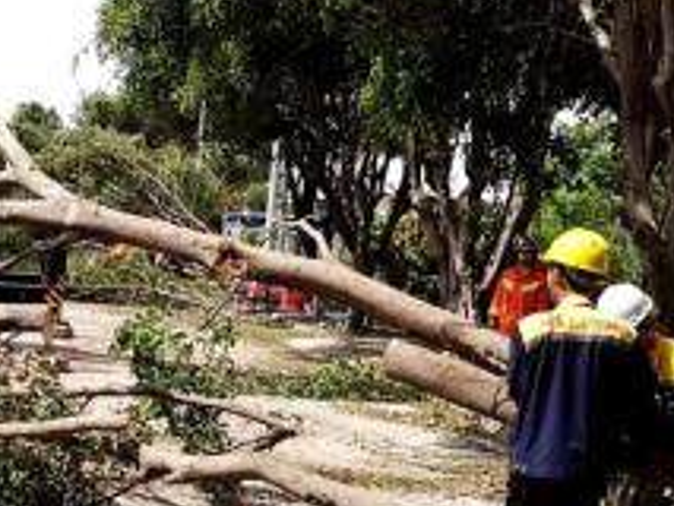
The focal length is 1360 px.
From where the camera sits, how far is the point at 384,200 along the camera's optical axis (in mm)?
27057

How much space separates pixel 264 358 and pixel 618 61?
6.96 m

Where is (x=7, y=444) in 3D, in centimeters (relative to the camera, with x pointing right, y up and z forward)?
(-161, -94, 651)

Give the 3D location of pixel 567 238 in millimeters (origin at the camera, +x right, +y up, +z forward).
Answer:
(824, 50, 5101)

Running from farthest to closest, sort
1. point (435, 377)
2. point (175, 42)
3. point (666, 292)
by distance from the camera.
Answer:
point (175, 42), point (666, 292), point (435, 377)

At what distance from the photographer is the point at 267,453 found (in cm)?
626

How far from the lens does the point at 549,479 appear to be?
479 centimetres

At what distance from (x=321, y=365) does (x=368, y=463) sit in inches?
231

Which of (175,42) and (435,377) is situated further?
(175,42)

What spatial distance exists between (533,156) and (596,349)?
12.9m

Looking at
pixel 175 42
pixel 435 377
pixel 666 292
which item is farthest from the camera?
pixel 175 42

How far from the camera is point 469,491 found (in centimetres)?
913

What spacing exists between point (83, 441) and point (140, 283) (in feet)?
5.38

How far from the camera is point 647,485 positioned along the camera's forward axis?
5.50 meters

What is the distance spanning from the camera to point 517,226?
19.2 metres

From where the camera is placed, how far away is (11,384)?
24.5 feet

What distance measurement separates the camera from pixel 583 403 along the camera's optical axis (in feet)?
15.8

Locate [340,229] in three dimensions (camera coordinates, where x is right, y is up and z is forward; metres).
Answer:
(0.03, 0.42, 24.56)

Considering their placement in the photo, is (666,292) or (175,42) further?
(175,42)

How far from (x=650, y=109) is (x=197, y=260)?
559 centimetres

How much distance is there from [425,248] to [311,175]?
2.42 meters

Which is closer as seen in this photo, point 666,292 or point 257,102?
point 666,292

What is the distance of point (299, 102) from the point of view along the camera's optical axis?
20.1 metres
